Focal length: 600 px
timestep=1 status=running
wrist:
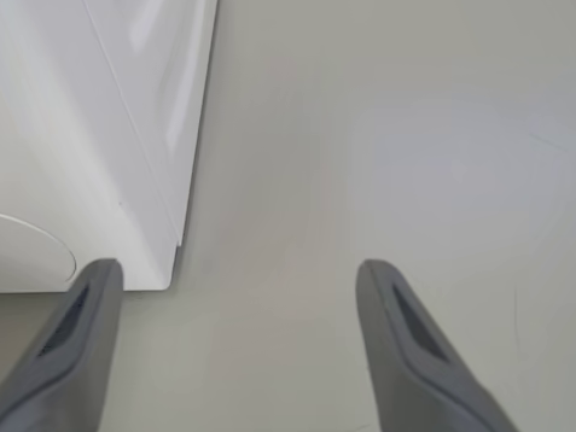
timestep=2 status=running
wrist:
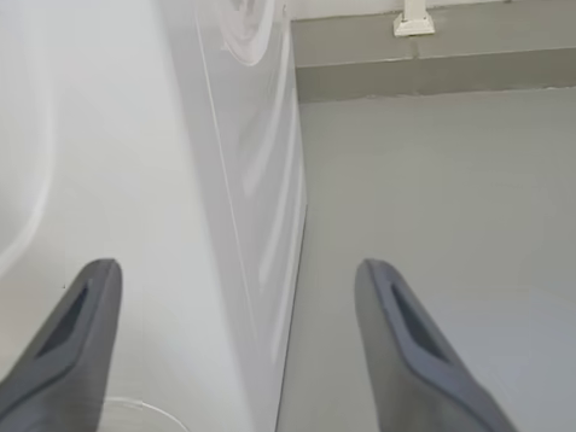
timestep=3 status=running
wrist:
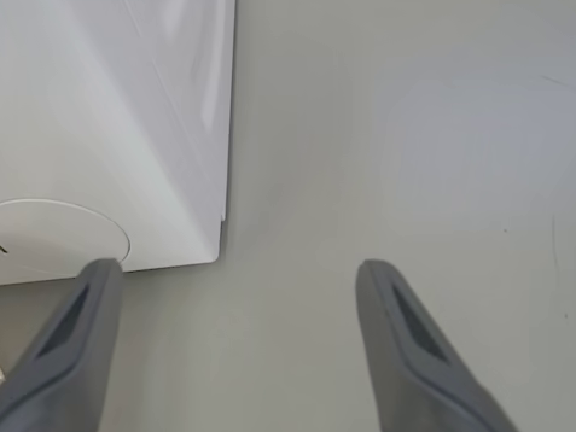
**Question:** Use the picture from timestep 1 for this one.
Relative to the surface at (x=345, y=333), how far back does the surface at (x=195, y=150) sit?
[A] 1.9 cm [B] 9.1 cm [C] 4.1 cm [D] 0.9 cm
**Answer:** [B] 9.1 cm

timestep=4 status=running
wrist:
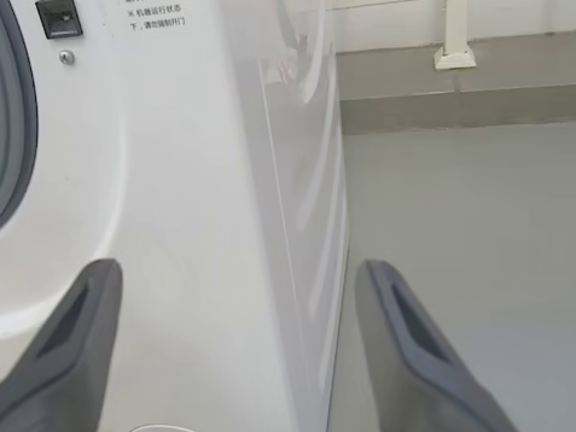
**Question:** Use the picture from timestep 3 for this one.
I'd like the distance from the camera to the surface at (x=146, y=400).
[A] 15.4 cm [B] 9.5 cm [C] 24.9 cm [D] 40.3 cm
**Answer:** [D] 40.3 cm

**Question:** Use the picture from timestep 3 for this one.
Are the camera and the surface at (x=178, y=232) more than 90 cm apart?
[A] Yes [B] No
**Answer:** [B] No

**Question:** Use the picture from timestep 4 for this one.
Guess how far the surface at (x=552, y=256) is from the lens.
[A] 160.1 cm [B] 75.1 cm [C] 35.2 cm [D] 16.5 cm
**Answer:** [B] 75.1 cm

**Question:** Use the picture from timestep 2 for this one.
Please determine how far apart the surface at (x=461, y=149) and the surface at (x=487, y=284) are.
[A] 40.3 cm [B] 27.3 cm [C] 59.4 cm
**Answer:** [B] 27.3 cm

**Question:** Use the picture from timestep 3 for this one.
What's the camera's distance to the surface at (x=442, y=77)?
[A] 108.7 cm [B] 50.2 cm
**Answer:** [B] 50.2 cm

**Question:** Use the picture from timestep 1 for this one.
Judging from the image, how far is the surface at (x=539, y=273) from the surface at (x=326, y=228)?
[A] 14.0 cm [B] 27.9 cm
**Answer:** [A] 14.0 cm

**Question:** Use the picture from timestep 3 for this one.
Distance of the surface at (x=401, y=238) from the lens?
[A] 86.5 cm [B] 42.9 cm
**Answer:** [B] 42.9 cm

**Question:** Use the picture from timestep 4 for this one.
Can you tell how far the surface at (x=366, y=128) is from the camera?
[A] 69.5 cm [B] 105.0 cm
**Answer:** [B] 105.0 cm

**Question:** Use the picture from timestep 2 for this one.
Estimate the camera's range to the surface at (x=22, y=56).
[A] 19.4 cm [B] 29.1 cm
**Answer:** [B] 29.1 cm

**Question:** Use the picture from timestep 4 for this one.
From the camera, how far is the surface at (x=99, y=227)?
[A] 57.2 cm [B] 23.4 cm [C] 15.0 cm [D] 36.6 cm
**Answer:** [D] 36.6 cm

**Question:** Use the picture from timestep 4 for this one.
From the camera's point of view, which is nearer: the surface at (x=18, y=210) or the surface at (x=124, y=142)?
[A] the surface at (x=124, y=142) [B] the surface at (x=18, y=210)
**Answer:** [A] the surface at (x=124, y=142)

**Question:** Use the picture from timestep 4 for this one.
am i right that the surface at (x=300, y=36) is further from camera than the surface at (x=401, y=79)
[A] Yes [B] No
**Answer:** [B] No

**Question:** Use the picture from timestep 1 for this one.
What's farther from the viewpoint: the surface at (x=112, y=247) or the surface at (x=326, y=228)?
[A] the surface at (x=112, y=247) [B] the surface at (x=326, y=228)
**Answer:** [B] the surface at (x=326, y=228)

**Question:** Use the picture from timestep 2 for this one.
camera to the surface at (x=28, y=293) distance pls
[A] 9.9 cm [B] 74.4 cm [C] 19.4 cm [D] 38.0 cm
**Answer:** [D] 38.0 cm

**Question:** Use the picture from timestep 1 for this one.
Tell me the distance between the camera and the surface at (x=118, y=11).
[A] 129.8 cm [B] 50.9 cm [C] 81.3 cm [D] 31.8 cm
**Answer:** [D] 31.8 cm

